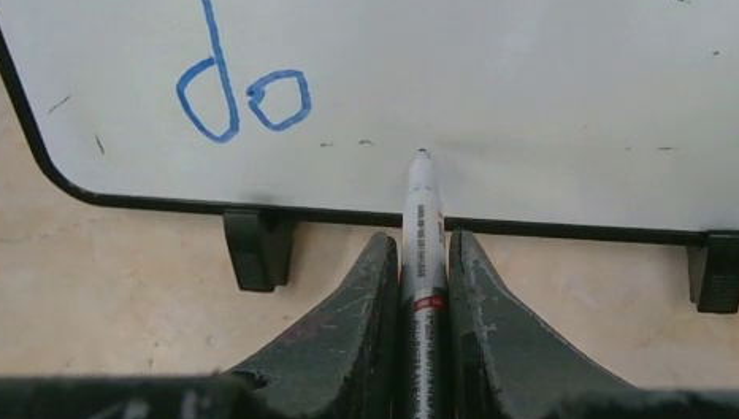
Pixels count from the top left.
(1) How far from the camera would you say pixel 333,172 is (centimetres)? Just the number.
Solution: 23.0
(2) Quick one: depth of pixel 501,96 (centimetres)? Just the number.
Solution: 20.1
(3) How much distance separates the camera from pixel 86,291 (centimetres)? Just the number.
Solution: 27.2
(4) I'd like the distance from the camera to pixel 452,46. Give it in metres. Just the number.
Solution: 0.196
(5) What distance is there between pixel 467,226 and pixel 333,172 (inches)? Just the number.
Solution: 1.9
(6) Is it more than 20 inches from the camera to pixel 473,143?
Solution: No
